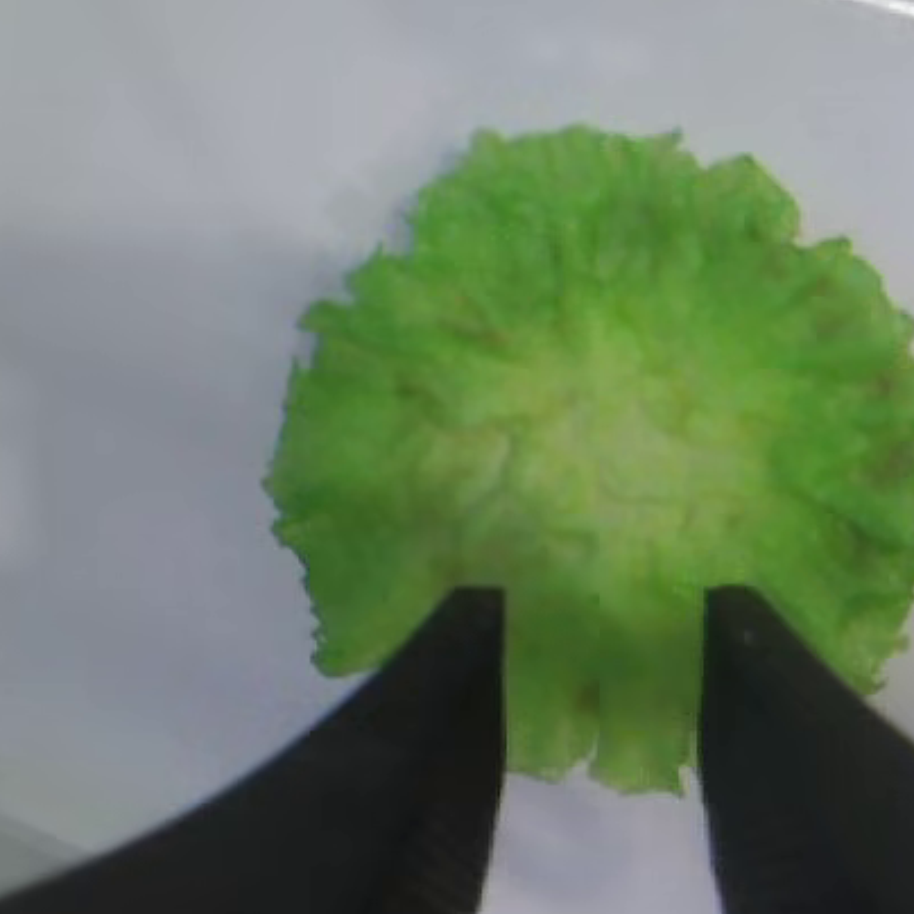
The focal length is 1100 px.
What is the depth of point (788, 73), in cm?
20.1
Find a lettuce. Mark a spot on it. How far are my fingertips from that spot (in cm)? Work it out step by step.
Where the fingertips would meet: pixel (601, 669), depth ≈ 12.2 cm
Lettuce: pixel (602, 403), depth ≈ 19.6 cm
Forward = object depth − fingertip depth = 19.6 − 12.2 = 7.4 cm
Right of the fingertips ≈ 0.0 cm
Down from the fingertips ≈ -3.2 cm
Distance = √(forward² + right² + down²) = √(7.4² + 0.0² + (-3.2)²) = 8.1 cm
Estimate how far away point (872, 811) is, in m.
0.073
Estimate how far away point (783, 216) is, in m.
0.187
